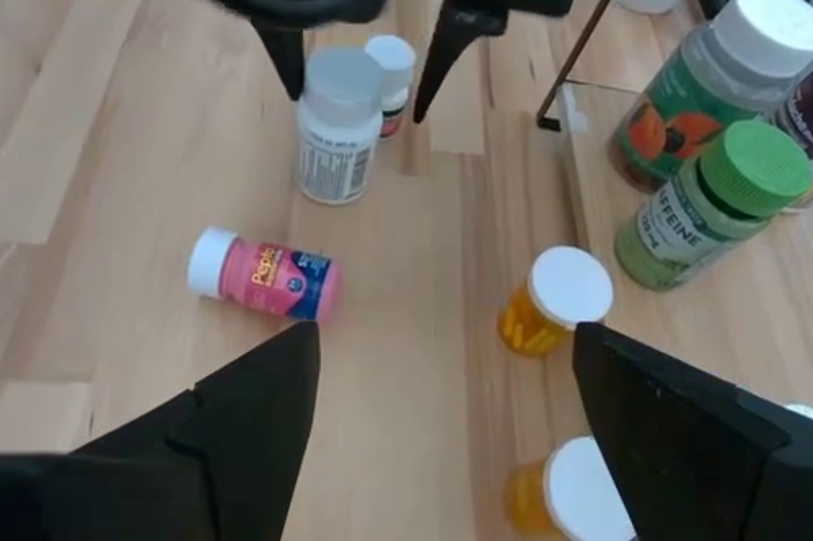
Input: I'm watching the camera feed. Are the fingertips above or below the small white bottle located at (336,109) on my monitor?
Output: below
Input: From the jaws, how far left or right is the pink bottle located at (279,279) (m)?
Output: left: 0.077 m
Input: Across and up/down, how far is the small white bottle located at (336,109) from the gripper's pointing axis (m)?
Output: left: 0.047 m, then up: 0.027 m
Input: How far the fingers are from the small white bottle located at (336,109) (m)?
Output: 0.201 m
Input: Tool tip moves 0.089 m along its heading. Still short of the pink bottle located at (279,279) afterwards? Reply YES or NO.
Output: YES
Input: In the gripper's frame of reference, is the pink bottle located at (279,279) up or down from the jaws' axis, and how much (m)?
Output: down: 0.056 m
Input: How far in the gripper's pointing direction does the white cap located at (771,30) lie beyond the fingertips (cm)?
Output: 17.8 cm
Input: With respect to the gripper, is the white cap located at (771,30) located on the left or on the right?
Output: right
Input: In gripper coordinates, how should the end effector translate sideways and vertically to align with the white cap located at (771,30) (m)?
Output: right: 0.166 m, then up: 0.067 m
